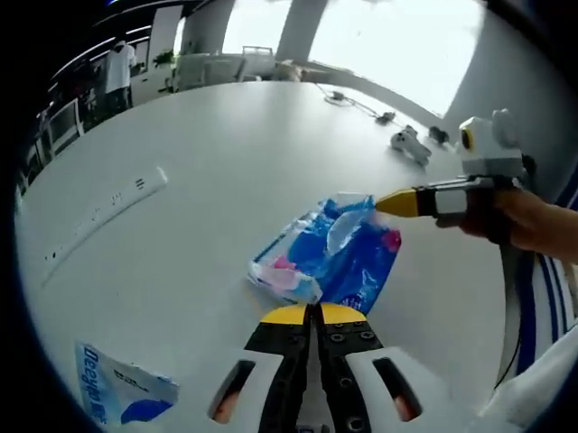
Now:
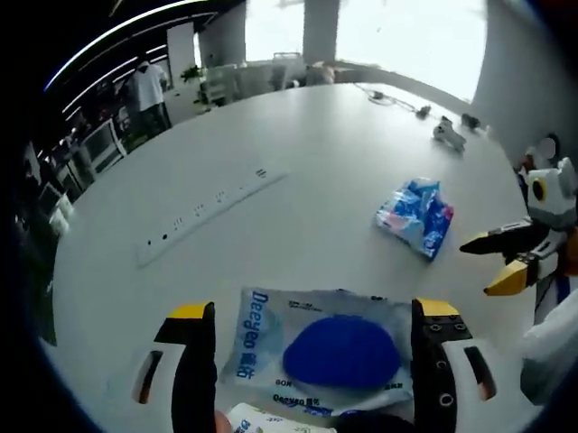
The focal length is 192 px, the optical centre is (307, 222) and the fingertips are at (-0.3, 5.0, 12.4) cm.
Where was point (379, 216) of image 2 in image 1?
[254, 268]
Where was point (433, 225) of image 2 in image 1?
[359, 270]
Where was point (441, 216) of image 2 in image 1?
[379, 247]
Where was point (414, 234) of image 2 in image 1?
[306, 297]
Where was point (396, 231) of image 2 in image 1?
[279, 291]
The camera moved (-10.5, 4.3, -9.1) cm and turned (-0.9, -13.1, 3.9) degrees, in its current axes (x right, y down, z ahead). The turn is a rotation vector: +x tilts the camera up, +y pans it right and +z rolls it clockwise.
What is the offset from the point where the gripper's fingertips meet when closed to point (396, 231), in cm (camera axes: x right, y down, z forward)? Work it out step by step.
Match in image 1: (279, 291)
Lens distortion: too large to triangulate
Depth by eye ~ 23.2 cm
Right of the camera ~ 11.5 cm
Down from the camera ~ 1.2 cm
From the fingertips = (right, down, depth) - fingertips = (11.5, 1.2, 23.2) - (-0.3, 5.0, 12.4) = (11.8, -3.8, 10.8) cm
If I closed now, would that point be between the fingertips? no
